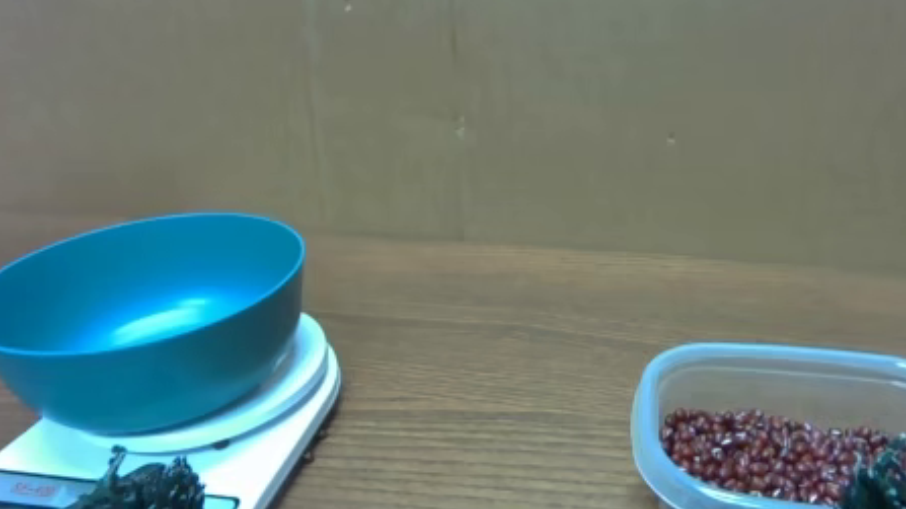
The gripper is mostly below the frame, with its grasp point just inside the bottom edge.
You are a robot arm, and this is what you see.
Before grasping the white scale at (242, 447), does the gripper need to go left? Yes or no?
Yes
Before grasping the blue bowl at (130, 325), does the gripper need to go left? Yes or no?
Yes
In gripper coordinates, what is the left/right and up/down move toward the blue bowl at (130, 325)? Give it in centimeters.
Left by 25.0 centimeters and down by 13.9 centimeters
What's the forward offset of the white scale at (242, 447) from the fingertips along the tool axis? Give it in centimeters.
About 20.1 centimeters
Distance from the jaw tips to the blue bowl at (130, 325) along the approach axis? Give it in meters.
About 0.285 meters
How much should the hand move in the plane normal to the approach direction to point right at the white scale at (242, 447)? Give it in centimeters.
Left by 15.0 centimeters and down by 16.3 centimeters
